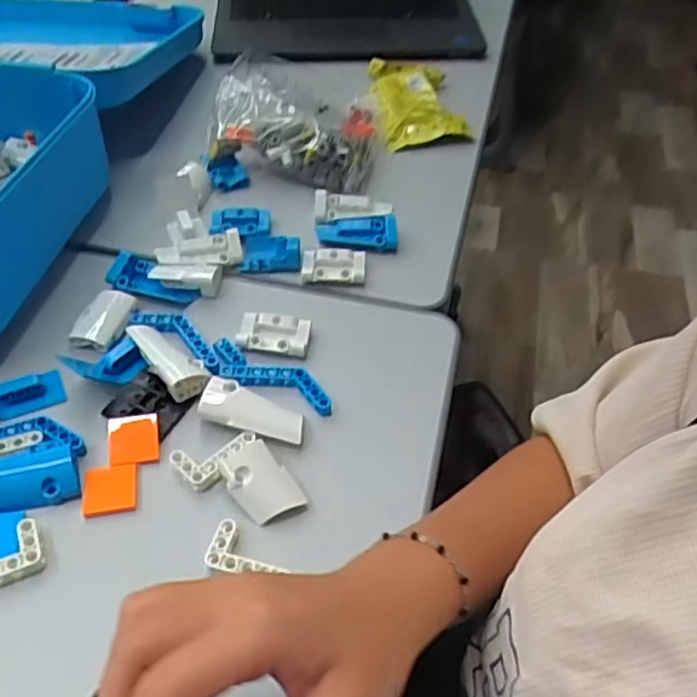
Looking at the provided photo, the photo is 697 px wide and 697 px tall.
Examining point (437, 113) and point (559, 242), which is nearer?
point (437, 113)

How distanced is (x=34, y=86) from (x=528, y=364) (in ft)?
3.055

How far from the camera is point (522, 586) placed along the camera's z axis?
30.1 centimetres

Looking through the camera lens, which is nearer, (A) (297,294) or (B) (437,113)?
(A) (297,294)

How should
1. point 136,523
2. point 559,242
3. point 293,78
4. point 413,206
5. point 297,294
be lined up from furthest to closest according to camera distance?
1. point 559,242
2. point 293,78
3. point 413,206
4. point 297,294
5. point 136,523

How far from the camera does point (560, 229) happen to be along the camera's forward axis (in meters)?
1.534

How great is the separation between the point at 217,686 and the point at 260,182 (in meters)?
0.481

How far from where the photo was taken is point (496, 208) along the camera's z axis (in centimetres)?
157.0

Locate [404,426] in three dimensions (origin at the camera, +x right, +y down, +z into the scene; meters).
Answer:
(0.037, 0.052, 0.458)

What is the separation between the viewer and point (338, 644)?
24.5cm

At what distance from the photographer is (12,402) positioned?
1.493 feet

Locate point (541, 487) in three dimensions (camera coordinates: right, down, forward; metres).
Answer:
(0.106, 0.076, 0.379)

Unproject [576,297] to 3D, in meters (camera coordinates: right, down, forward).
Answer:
(0.459, -0.104, 1.394)

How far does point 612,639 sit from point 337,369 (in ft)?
0.905

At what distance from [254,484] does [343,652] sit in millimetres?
176

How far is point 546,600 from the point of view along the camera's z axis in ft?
0.911

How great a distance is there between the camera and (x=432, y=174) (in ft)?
2.104

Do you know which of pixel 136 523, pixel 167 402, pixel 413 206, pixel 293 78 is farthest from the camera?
pixel 293 78

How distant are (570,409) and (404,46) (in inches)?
20.34

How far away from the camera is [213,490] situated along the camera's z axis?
421 mm

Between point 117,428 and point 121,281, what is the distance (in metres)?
0.140

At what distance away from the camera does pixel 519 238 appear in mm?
1497

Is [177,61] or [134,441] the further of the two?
[177,61]
